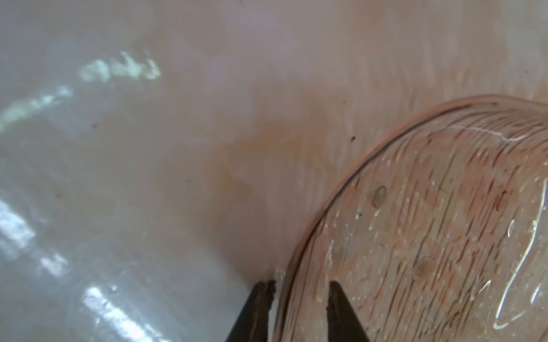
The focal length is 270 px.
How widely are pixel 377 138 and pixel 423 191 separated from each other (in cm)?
3.0

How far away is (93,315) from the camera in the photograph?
8.9 centimetres

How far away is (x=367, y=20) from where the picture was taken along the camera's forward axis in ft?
0.24

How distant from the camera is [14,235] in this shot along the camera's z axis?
0.07 metres

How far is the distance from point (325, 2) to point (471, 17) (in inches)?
2.06

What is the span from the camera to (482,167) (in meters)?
0.10

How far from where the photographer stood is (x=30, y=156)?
68 mm

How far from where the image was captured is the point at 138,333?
95 mm

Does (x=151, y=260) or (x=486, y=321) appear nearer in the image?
(x=151, y=260)

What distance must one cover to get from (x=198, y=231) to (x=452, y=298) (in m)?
0.12

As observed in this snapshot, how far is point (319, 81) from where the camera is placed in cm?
7.6

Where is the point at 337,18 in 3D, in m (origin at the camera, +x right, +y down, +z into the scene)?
(0.018, -0.040, 0.071)

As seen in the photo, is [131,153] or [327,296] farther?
[327,296]

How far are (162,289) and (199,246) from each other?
0.67 inches

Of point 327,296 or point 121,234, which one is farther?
point 327,296

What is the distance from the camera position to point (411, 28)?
0.251ft

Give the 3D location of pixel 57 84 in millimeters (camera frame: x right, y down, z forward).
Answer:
(-48, -19, 64)

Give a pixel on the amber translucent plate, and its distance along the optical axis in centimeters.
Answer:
(462,237), 11.5 centimeters
